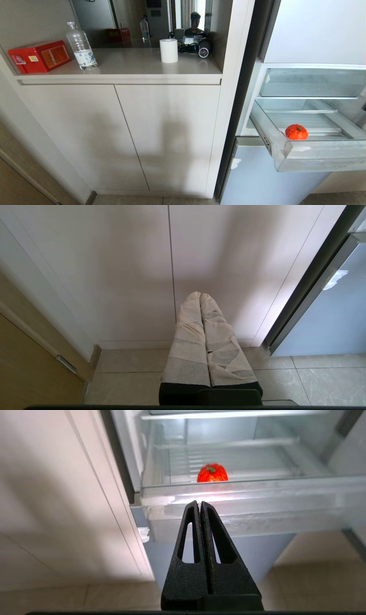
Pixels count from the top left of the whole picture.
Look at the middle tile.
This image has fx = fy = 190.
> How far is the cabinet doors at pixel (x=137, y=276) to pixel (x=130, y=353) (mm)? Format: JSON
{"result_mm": 617}
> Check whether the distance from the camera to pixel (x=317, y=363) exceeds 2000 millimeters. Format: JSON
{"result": false}
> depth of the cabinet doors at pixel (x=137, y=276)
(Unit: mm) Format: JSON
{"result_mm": 737}
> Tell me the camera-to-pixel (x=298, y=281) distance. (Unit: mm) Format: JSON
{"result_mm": 785}
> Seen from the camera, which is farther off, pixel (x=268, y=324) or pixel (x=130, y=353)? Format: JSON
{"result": "pixel (x=130, y=353)"}
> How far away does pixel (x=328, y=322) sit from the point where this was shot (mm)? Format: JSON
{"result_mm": 872}
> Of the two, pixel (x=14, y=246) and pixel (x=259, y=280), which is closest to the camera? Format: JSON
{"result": "pixel (x=14, y=246)"}
